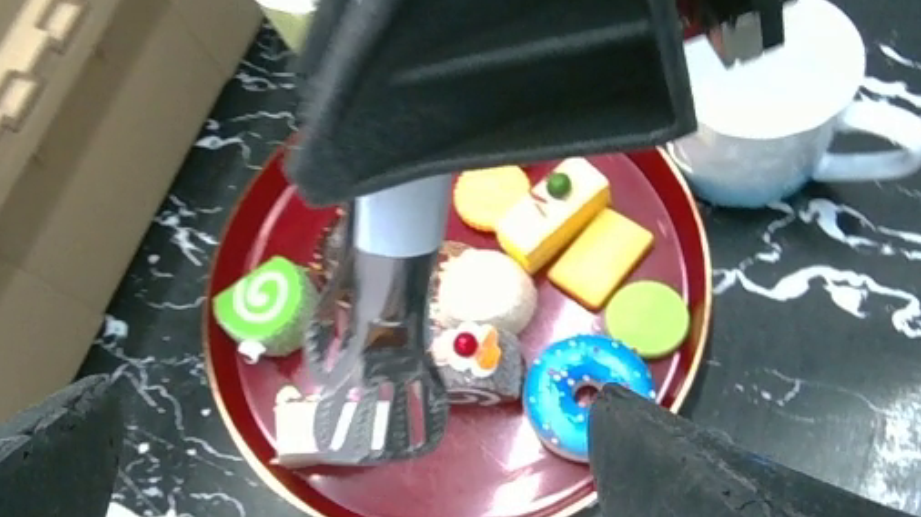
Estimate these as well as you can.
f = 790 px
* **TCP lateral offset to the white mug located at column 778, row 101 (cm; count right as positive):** 20
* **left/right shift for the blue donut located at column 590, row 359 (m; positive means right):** 0.12
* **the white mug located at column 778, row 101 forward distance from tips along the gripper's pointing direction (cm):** 24
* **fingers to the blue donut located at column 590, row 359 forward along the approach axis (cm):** 16
